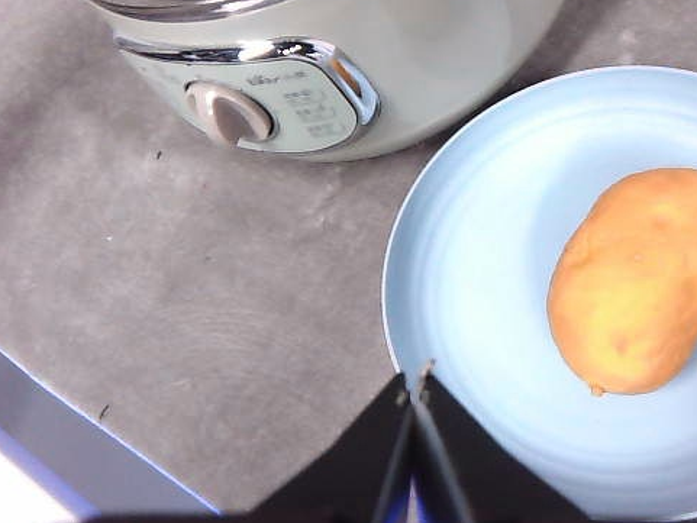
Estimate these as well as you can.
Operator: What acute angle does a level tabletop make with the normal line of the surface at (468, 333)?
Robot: 84 degrees.
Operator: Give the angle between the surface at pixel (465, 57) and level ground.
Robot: 88 degrees.
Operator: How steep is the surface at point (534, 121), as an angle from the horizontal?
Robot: 42 degrees.
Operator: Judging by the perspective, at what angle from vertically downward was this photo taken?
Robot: 31 degrees.
